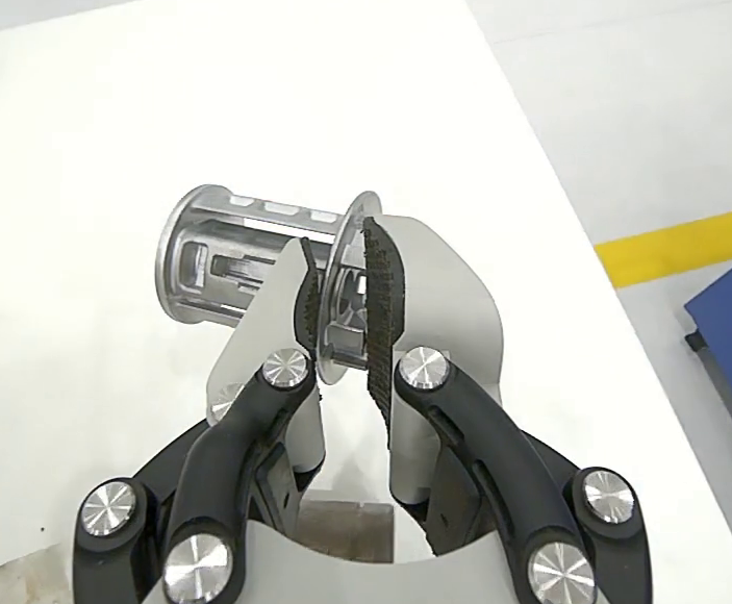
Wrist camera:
The distance between the lens and the spot at pixel <425, 107> is 28 centimetres.
The spot at pixel <349, 189> lies at a distance from the spot at pixel <448, 219> of about 5 centimetres.
From the spot at pixel <589, 137> to the spot at pixel <425, 107> it is 91 centimetres.
Relative to the spot at pixel <616, 400>, the spot at pixel <589, 137> is further back by 83 centimetres.
